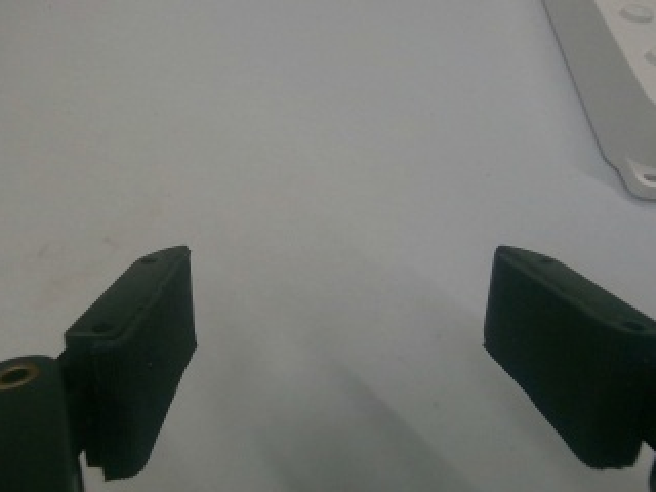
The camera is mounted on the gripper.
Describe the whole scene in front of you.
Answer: My two dark gripper fingers come in from the lower left and lower right, with an empty gap between them. Below them is a smooth, pale grey surface with a few faint marks and soft shadows. A white plastic object with raised round details is cut off by the frame at the upper right.
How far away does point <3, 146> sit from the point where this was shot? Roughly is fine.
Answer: 7 inches
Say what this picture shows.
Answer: Two dark gripper fingers are held open over a plain pale surface, with part of a white plastic object at the upper right.
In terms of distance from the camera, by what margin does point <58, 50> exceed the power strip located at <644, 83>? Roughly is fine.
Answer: 2 inches
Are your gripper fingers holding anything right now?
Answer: No, nothing is between them.
